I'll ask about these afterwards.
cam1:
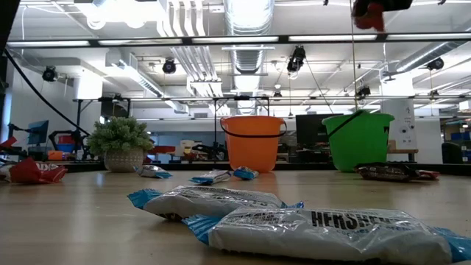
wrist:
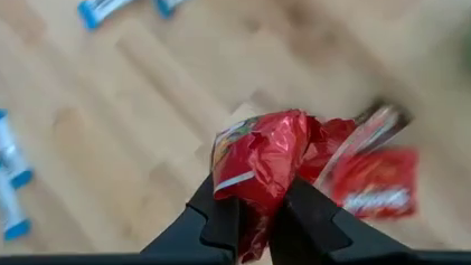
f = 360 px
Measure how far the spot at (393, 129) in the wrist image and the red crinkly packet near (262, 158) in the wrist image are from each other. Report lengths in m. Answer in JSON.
{"result_m": 0.289}
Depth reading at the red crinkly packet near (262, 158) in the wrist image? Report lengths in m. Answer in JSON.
{"result_m": 0.086}
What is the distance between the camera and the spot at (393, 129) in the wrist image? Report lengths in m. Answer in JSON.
{"result_m": 0.339}
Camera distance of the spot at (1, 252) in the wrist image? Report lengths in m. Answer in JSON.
{"result_m": 0.444}
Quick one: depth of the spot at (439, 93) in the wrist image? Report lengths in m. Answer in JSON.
{"result_m": 0.352}
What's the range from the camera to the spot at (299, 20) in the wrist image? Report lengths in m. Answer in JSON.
{"result_m": 0.375}
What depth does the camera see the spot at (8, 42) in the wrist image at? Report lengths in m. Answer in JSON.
{"result_m": 0.439}
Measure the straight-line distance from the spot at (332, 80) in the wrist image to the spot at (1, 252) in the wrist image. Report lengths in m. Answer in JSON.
{"result_m": 0.442}
